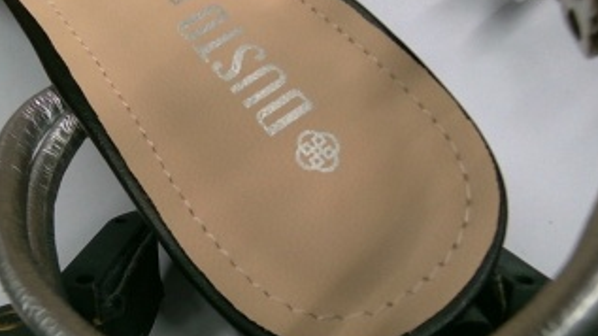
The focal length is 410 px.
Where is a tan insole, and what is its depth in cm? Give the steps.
Position in the image: (302, 150)
Endpoints: (152, 203), (390, 39)
Size in the image = sqrt((390 - 152)^2 + (203 - 39)^2) = 289 px
Actual size ≈ 5.5 cm
Depth = focal length * actual size / size in the image = 410 * 5.5 / 289 = 7.8 cm
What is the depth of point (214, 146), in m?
0.073
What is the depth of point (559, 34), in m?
0.131
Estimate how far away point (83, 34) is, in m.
0.075
